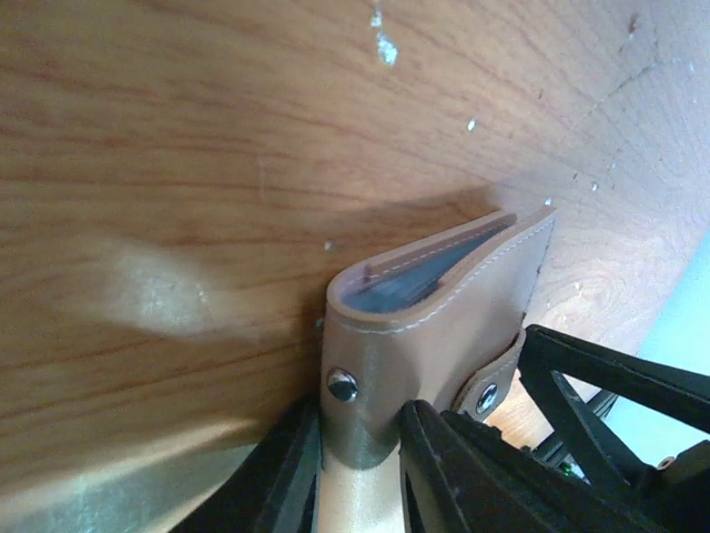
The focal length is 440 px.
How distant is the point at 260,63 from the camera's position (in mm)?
55

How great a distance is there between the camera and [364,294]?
81 millimetres

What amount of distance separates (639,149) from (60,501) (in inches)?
8.91

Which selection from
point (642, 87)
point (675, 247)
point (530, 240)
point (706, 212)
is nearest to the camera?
point (530, 240)

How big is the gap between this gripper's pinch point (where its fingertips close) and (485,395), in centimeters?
4.8

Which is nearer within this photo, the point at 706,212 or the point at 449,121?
the point at 449,121

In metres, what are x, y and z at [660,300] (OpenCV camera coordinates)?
(0.367, 0.039, 0.510)

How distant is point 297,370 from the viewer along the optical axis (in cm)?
8.8

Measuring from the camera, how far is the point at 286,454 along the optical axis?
6.9 centimetres

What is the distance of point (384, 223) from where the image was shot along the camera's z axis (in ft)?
0.286

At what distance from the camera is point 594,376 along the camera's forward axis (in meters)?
0.130

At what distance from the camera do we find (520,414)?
0.254m

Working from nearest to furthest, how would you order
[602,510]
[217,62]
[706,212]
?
[217,62], [602,510], [706,212]

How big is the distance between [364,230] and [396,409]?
35 millimetres

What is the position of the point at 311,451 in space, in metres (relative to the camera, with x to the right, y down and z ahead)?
(-0.008, 0.034, 0.081)

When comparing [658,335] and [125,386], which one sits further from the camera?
[658,335]

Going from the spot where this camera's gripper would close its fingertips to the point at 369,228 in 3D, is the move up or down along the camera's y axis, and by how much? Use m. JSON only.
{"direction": "up", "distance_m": 0.043}

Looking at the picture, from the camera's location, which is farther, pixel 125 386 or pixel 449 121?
pixel 449 121

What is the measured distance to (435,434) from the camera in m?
0.074

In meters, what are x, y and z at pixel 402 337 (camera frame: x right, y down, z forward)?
(0.009, 0.012, 0.074)

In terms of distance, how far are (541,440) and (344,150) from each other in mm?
364

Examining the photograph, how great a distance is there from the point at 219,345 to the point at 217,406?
13 mm

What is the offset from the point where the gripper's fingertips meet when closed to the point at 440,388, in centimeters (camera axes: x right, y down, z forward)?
(2.0, -0.7, 0.7)

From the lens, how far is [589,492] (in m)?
0.085

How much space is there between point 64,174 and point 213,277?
0.079ft

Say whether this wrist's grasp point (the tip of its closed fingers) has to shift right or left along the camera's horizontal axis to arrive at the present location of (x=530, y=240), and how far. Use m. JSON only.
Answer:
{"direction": "right", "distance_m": 0.043}
